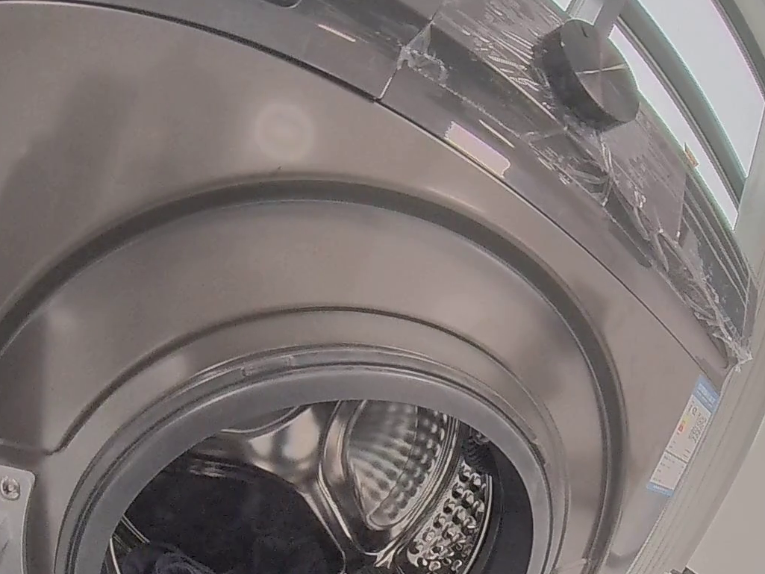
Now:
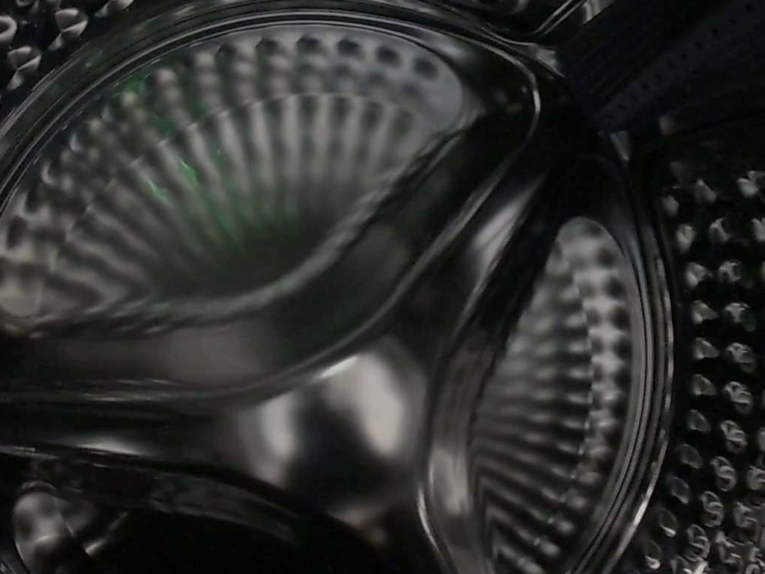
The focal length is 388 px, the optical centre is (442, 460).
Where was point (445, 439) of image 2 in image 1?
[332, 448]
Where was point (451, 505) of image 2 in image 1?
[336, 475]
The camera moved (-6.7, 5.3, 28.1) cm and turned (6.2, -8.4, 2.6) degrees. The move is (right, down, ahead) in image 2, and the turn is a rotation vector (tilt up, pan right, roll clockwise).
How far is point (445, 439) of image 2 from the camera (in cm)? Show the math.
Match in image 1: (332, 448)
Lens distortion: small
With the camera's turn undone = (332, 448) rotated by (-6.2, 8.4, -2.6) degrees = (392, 493)
Shift in y = 493 − 439 = 54 px
Pixels from centre = 493 − 460 = 33 px
Depth = (focal length × move down − pixels from centre × move ahead) / shift = (388 × 5.3 − 33 × 28.1) / 54 = (2056.4 − 927.3) / 54 = 1129.1 / 54 = 20.9 cm
